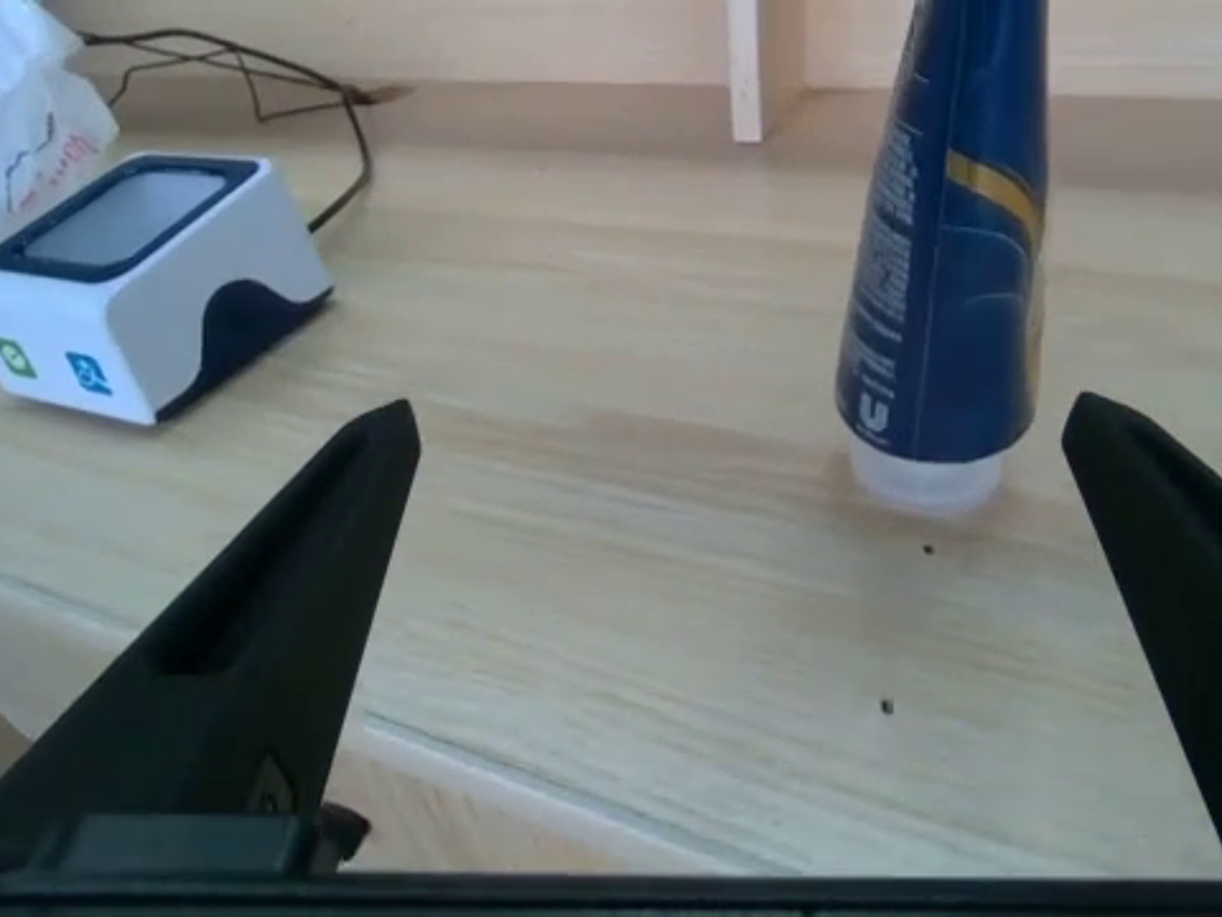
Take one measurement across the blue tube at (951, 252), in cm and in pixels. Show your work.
Real span: about 4.2 cm
Opposite edges: (862, 248), (1038, 257)
Apparent span = sqrt((1038 - 862)^2 + (257 - 248)^2) = 176 px
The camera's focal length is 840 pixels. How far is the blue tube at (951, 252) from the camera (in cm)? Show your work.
Depth = focal length * real span / apparent span = 840 * 4.2 / 176 = 20.0 cm
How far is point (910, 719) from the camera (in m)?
0.215
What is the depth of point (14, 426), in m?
0.359
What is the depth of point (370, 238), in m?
0.465
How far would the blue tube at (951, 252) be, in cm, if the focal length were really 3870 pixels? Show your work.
Depth = focal length * real span / apparent span = 3870 * 4.2 / 176 = 92.4 cm
